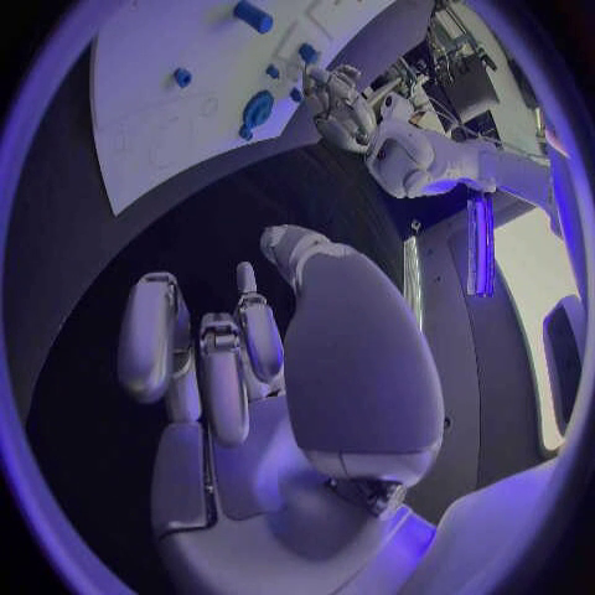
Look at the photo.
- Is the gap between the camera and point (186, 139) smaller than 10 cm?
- No.
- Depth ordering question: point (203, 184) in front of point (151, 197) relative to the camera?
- No.
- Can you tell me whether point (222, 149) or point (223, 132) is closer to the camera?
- Point (223, 132).
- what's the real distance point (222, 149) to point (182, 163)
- Approximately 8.4 cm.
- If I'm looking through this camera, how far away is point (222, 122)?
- Approximately 18.4 cm.
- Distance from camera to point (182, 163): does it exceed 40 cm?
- No.
